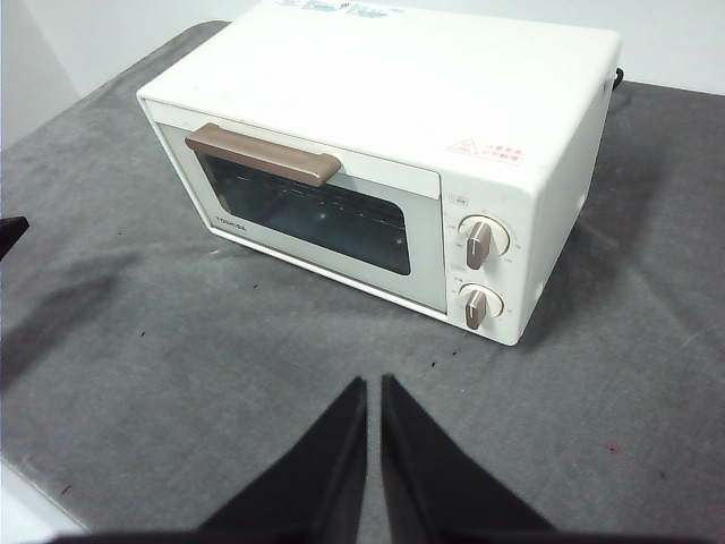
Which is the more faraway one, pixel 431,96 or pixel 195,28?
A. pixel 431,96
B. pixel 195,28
B. pixel 195,28
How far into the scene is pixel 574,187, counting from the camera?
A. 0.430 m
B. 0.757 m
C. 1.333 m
A. 0.430 m
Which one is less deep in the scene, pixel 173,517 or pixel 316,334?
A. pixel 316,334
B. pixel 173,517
B. pixel 173,517
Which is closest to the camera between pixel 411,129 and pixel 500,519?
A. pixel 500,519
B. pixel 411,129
A. pixel 500,519
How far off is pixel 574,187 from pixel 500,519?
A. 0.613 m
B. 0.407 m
B. 0.407 m
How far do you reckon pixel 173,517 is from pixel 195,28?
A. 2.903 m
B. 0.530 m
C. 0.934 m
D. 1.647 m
C. 0.934 m
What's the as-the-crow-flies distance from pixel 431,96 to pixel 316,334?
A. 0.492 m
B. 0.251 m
B. 0.251 m
